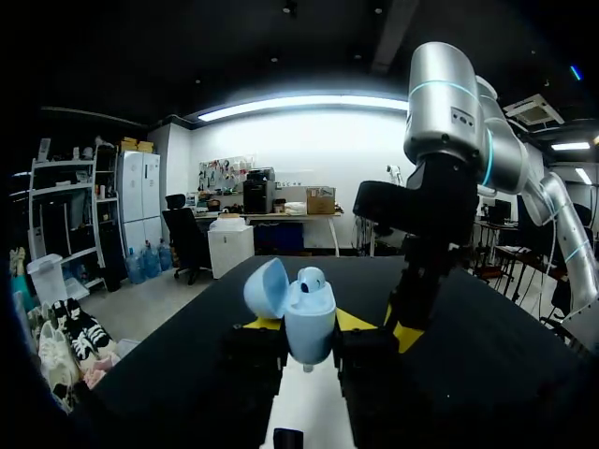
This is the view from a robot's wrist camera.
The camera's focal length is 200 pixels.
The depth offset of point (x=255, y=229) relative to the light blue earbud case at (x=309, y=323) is 2.6 m.
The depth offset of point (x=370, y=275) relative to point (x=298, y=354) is 0.4 m.
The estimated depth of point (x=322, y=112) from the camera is 2.8 m.
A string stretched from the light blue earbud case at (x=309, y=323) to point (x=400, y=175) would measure 2.9 m.
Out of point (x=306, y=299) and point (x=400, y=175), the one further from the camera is point (x=400, y=175).
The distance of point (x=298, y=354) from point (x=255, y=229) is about 2.7 m.
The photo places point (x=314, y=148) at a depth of 2.9 m.
